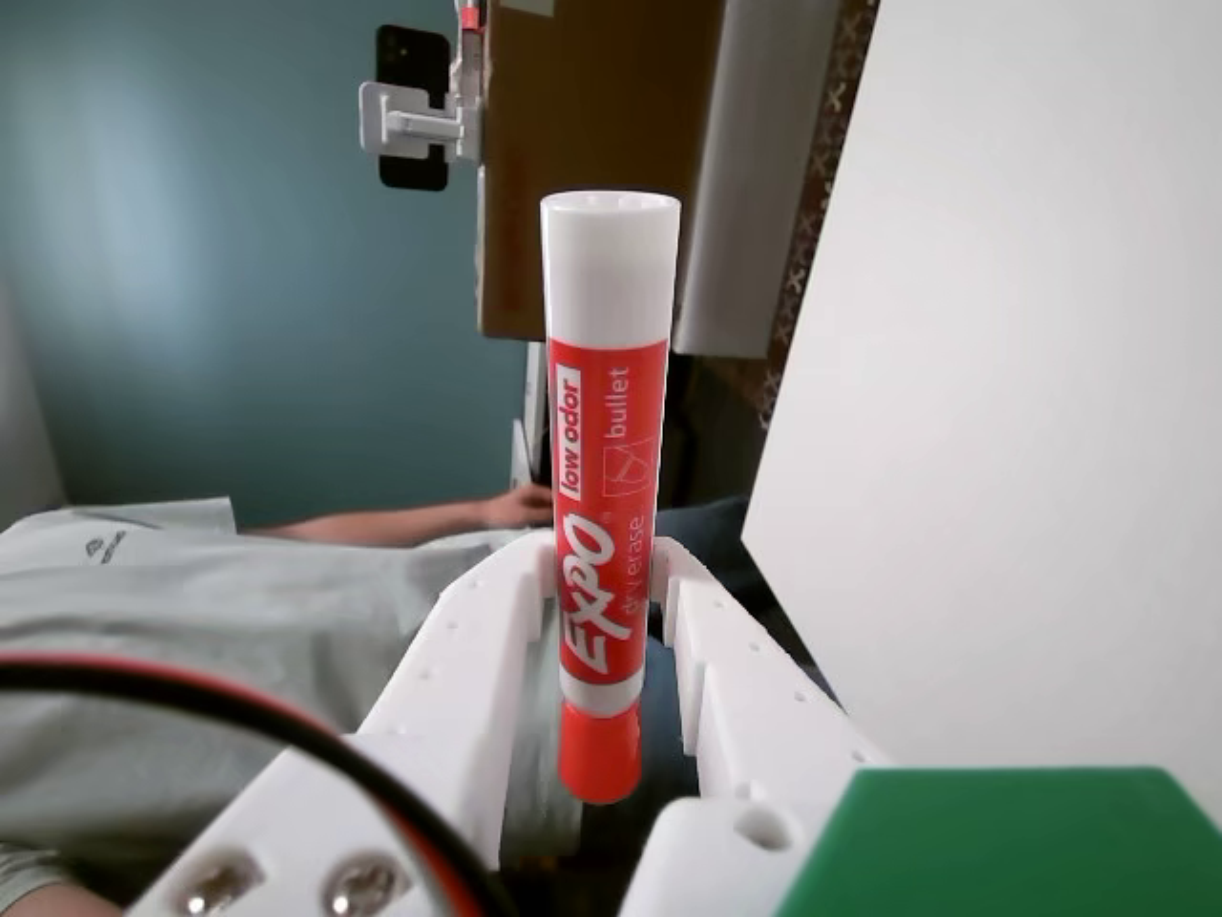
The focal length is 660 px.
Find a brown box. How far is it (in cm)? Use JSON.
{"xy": [596, 86], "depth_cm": 74.8}
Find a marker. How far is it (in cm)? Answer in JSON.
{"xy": [617, 457], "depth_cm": 12.4}
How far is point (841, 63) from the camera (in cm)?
75.7
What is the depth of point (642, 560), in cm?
14.1
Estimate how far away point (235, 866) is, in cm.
6.3
